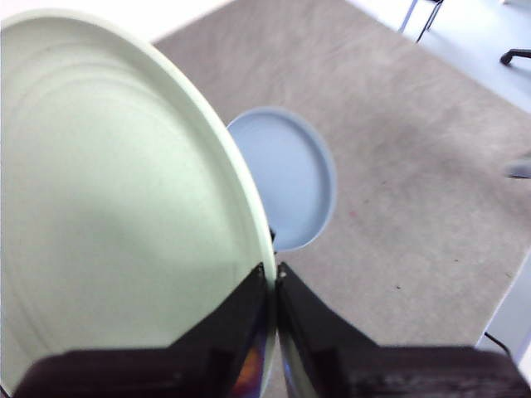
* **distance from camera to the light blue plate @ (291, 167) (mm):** 513
